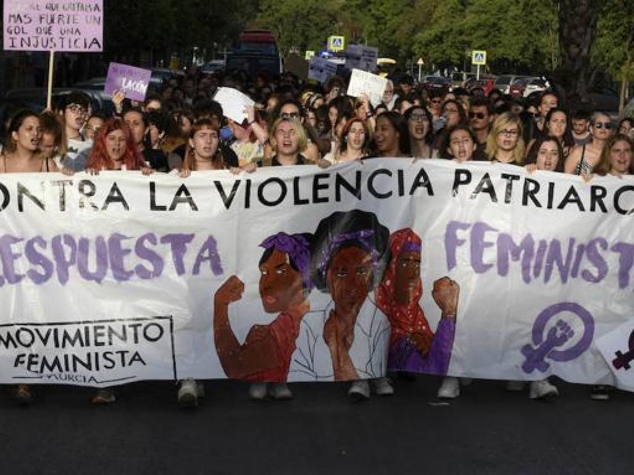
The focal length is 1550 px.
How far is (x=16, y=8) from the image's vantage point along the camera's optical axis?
14.3m

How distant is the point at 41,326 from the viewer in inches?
355

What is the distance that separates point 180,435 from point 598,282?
2.90 meters

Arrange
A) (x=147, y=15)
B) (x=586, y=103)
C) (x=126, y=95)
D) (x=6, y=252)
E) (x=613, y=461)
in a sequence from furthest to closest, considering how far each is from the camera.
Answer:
1. (x=147, y=15)
2. (x=586, y=103)
3. (x=126, y=95)
4. (x=6, y=252)
5. (x=613, y=461)

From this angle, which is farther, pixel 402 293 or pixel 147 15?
pixel 147 15

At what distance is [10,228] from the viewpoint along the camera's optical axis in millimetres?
9096

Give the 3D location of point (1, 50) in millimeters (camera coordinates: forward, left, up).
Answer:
(48210, 9816, 5811)

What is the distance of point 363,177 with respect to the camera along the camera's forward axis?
9264 mm

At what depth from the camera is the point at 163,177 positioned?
916 cm

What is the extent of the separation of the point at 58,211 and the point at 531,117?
755cm

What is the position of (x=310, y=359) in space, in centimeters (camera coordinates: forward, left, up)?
(913, 4, -72)

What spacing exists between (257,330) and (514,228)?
1.69 metres

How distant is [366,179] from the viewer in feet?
30.4

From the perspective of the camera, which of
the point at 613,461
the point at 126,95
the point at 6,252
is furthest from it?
the point at 126,95

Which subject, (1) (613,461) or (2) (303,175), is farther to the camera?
(2) (303,175)

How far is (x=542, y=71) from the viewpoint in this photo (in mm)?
73194

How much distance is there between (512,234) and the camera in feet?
30.8

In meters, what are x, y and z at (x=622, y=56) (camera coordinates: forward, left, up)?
(55.44, -10.96, 6.50)

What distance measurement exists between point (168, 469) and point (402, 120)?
12.2 feet

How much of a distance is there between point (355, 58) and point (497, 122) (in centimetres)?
1790

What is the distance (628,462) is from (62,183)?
366cm

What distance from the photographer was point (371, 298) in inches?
363
